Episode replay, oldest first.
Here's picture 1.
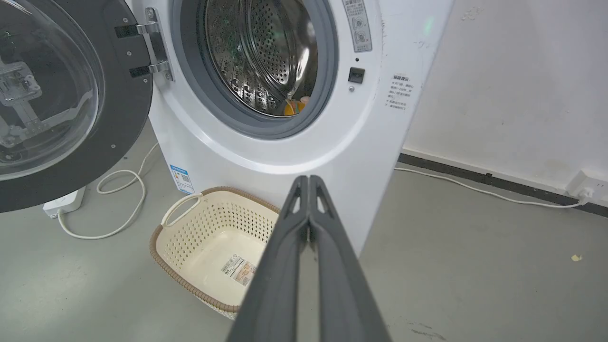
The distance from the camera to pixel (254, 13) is 720 millimetres.
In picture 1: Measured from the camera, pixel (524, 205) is 809 millimetres away.
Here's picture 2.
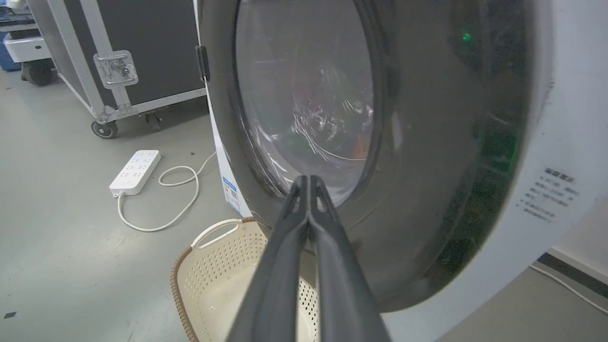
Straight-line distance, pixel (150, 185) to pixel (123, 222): 171 millimetres.
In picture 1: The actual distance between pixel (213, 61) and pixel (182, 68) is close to 77 millimetres.
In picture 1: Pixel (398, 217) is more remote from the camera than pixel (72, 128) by 403 millimetres.
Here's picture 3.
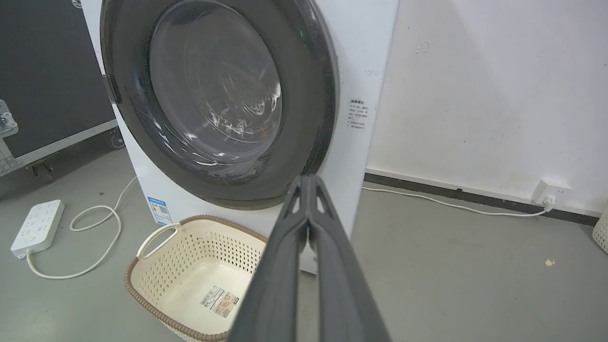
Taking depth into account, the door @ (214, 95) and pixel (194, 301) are 495 millimetres apart.
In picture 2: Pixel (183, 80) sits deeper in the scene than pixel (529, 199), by 865 millimetres.
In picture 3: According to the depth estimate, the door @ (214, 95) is 486 millimetres from the camera.
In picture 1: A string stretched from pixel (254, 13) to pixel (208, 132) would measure 437 millimetres.
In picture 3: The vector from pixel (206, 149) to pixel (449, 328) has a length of 714 millimetres.
